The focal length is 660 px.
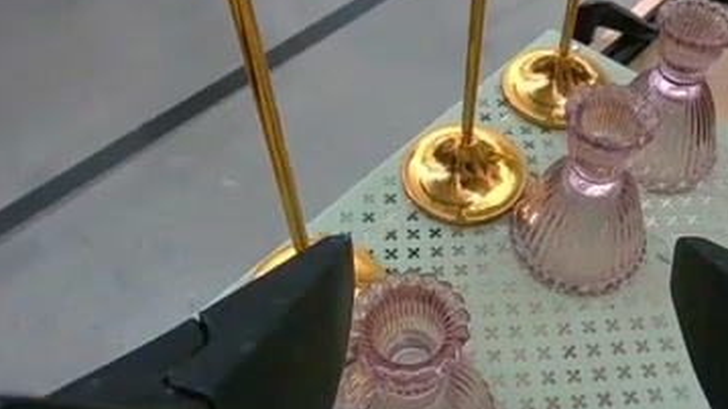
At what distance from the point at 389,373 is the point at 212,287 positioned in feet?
4.217

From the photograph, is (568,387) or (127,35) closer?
(568,387)

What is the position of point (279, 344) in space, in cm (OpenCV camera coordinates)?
(-0.9, 1.5, 7.7)

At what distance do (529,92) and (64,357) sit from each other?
4.149 feet

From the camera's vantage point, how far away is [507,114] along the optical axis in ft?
1.256

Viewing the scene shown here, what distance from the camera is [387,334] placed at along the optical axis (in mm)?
217

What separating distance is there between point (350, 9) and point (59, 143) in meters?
0.874

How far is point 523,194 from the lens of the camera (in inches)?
13.46

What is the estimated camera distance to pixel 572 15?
34.3 cm

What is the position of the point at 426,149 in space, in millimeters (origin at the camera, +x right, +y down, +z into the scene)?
(34, -30, 356)

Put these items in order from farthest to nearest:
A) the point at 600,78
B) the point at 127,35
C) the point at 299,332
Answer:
the point at 127,35, the point at 600,78, the point at 299,332

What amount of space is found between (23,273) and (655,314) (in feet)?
4.888

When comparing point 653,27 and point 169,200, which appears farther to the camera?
point 169,200

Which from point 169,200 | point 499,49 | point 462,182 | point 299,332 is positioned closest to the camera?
point 299,332

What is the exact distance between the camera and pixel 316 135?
169.0 cm

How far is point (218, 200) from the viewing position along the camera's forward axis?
158.8cm

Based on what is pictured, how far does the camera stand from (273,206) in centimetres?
155.8

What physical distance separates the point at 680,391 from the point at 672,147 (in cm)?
12.5

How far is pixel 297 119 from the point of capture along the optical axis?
1.732 meters

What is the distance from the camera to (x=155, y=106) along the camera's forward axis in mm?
1798

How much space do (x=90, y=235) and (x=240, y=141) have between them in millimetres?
395

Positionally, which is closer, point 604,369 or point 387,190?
point 604,369

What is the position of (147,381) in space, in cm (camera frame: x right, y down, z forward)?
(-2.0, 1.6, 6.6)
